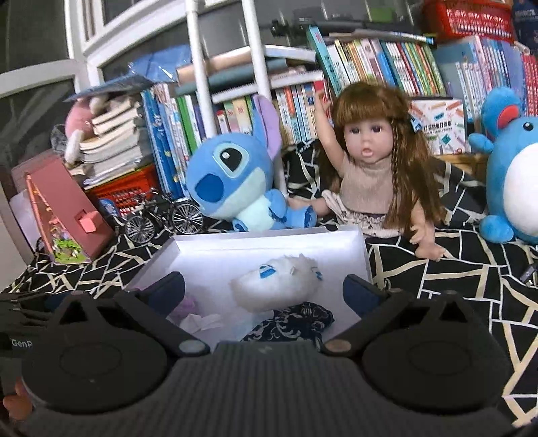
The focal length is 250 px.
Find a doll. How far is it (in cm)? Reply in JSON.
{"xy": [378, 152], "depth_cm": 28.6}
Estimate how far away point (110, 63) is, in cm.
61.7
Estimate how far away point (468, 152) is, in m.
0.339
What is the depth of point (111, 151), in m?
0.453
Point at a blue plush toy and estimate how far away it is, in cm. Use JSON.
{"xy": [230, 170], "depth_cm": 33.7}
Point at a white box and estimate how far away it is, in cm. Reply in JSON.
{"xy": [208, 260], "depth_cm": 37.4}
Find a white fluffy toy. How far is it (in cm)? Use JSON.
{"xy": [282, 282], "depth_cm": 21.3}
